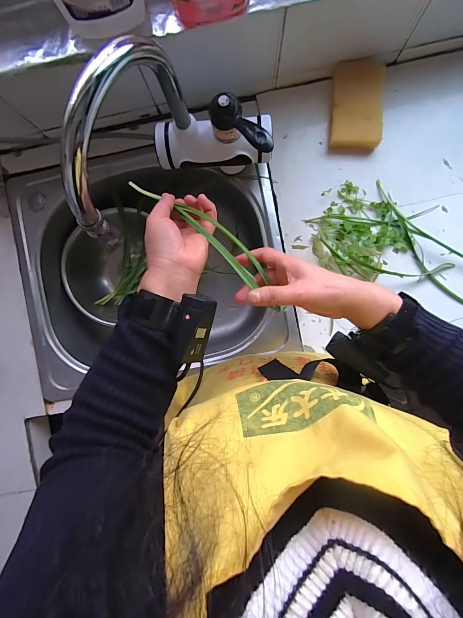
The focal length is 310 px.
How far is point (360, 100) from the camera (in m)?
0.484
